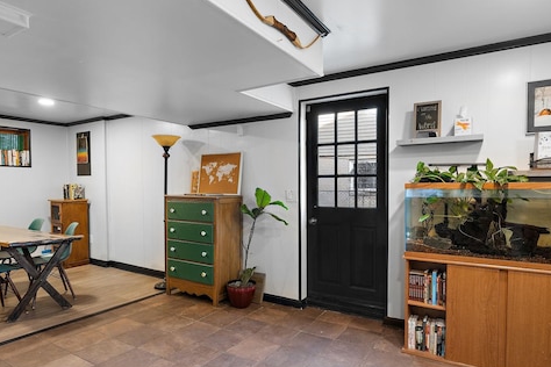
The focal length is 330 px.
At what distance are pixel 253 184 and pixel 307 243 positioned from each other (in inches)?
37.6

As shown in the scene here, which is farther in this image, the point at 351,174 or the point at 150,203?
the point at 150,203

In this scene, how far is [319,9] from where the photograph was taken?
218cm

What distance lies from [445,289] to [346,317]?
3.86 ft

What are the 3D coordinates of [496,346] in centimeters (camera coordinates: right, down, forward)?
(157, 116, 221)

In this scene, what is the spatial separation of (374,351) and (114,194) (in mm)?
4565

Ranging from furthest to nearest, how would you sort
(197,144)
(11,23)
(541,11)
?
(197,144) → (541,11) → (11,23)

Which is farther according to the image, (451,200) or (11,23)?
(451,200)

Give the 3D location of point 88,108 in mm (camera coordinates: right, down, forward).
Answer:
(-2599, -1037, 4859)

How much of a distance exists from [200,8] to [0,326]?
3.41 meters

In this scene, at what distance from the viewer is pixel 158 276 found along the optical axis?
16.0 ft

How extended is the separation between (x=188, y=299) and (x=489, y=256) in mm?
3156

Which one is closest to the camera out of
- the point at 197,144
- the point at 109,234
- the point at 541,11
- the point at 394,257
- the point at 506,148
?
the point at 541,11

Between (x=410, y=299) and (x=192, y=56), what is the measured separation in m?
2.42

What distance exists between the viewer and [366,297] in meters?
3.31

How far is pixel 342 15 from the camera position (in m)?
2.25

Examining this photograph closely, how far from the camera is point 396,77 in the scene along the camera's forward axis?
306 centimetres

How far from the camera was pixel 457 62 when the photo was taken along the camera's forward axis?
9.08 feet

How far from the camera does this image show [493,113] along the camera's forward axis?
2597 mm

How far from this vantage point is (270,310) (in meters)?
3.51

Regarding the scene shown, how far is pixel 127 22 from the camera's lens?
70.3 inches

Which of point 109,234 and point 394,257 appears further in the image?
point 109,234

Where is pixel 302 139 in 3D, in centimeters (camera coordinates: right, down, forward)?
(31, -47, 363)
